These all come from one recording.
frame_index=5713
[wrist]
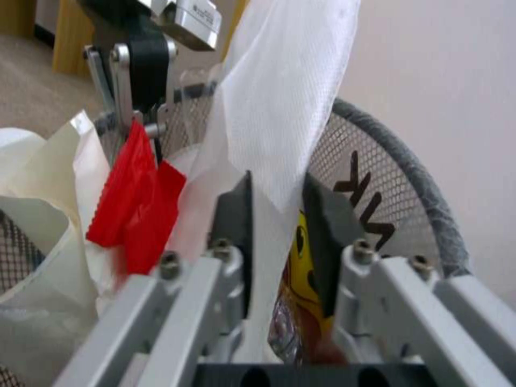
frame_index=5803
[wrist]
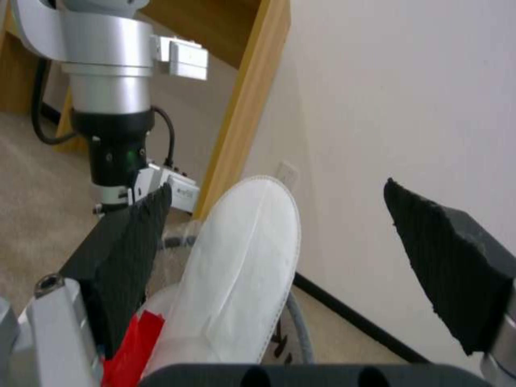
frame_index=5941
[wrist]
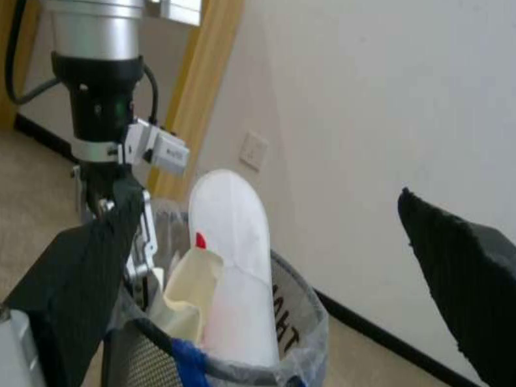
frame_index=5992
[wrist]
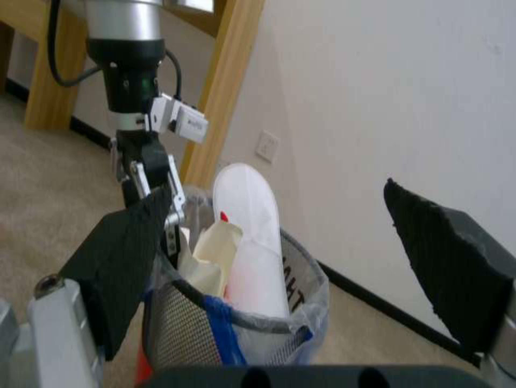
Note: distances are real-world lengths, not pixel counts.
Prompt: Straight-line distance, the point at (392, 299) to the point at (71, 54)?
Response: Estimated: 171.9 cm.

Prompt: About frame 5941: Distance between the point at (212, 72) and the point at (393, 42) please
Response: Roughly 67.1 cm in a straight line.

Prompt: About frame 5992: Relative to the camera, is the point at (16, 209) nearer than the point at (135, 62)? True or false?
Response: False

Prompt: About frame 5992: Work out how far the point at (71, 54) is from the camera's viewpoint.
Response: It's 116.3 cm away.

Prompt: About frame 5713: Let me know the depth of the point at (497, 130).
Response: 103.9 cm, roughly.

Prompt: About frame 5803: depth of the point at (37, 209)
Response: 73.5 cm or so.

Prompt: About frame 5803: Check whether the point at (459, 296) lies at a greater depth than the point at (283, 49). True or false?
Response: False

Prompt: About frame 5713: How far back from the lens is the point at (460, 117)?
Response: Estimated at 105.1 cm.

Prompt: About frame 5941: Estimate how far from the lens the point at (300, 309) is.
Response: 38.5 cm or so.

